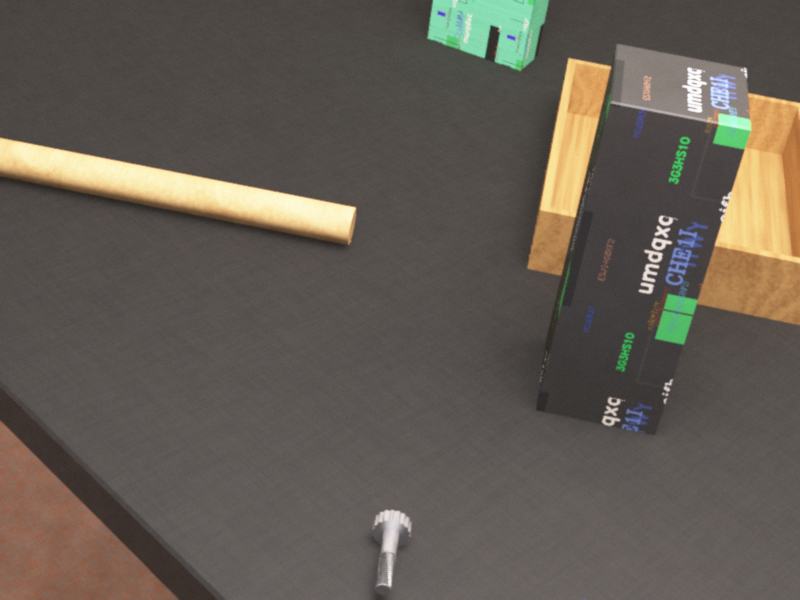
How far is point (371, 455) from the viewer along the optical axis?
738 millimetres

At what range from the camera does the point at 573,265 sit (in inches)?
28.56

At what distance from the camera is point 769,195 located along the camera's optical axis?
1.017 m

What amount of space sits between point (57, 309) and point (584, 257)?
0.313 metres

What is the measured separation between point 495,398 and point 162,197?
0.865ft

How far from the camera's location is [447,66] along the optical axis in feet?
3.710

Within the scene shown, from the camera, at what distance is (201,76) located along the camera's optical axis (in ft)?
3.487

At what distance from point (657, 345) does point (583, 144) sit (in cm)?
33.3

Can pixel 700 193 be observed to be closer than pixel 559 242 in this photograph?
Yes

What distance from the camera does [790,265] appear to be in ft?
2.842

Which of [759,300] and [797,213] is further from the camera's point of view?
[797,213]

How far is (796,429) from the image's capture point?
80.2 cm

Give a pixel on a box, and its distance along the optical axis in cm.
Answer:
[643,235], 70.8 cm

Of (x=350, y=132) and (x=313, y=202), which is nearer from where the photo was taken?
(x=313, y=202)

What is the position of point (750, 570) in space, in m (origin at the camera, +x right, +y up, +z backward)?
(0.181, -0.139, -0.704)

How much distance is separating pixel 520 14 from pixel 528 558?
1.836 ft

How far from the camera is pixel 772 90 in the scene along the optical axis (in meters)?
1.172

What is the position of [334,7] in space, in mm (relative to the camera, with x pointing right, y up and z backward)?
(-57, 256, -1197)
